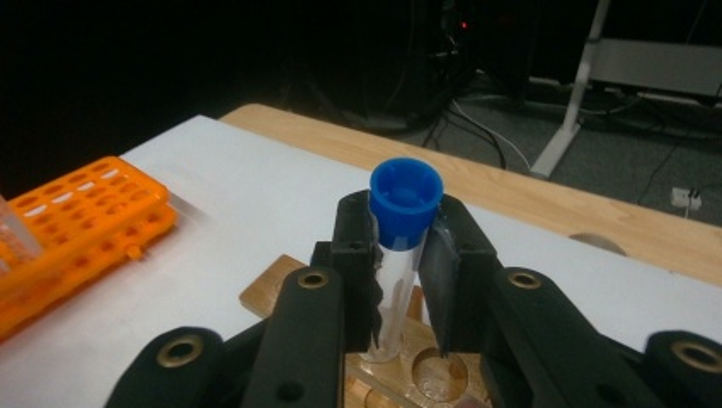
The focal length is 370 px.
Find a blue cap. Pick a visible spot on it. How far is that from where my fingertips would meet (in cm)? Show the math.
Where the fingertips would meet: at (389, 225), depth: about 11.2 cm
Blue cap: at (407, 186), depth: about 7.9 cm
Ahead = object depth - fingertip depth = 7.9 - 11.2 = -3.3 cm
Right of the fingertips: about 0.1 cm
Down from the fingertips: about -1.0 cm
Straight-line distance = sqrt(ahead^2 + right^2 + down^2) = sqrt((-3.3)^2 + 0.1^2 + (-1.0)^2) = 3.4 cm
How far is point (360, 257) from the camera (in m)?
0.07
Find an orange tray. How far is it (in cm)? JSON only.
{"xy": [96, 215], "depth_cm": 32.1}
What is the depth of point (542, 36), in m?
1.83
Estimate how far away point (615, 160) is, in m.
1.39
